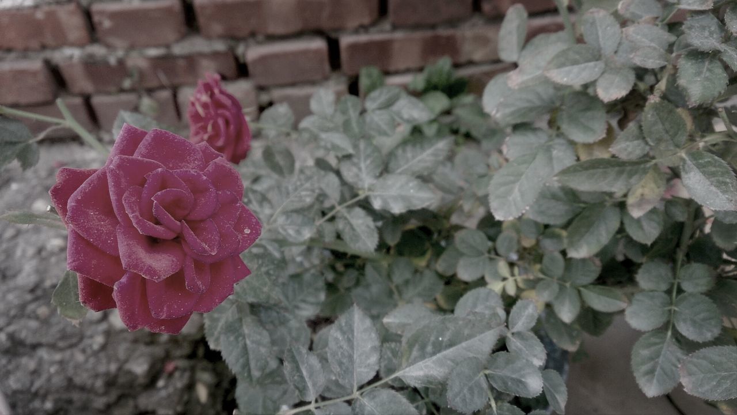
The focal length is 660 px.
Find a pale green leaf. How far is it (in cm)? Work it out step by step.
Pixel: (592, 230)
Edge pixels: (568, 254), (615, 207)
Apparent size = √((615 − 568)² + (254 − 207)²) = 66 px
True size ≈ 4.0 cm
Depth = focal length × true size ÷ apparent size = 660 × 4.0 ÷ 66 = 40.0 cm
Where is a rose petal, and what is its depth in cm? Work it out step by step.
Pixel: (94, 212)
Edge pixels: (87, 178), (105, 251)
Apparent size = √((105 − 87)² + (251 − 178)²) = 75 px
True size ≈ 3.0 cm
Depth = focal length × true size ÷ apparent size = 660 × 3.0 ÷ 75 = 26.4 cm
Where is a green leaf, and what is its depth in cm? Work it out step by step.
Pixel: (444, 348)
Edge pixels: (397, 373), (502, 326)
Apparent size = √((502 − 397)² + (373 − 326)²) = 115 px
True size ≈ 5.6 cm
Depth = focal length × true size ÷ apparent size = 660 × 5.6 ÷ 115 = 32.1 cm
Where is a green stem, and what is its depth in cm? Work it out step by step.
Pixel: (679, 259)
Edge pixels: (668, 334), (691, 201)
Apparent size = √((691 − 668)² + (334 − 201)²) = 135 px
True size ≈ 8.3 cm
Depth = focal length × true size ÷ apparent size = 660 × 8.3 ÷ 135 = 40.6 cm
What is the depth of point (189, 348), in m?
0.529
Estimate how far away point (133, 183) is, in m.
0.275
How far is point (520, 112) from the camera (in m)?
0.414
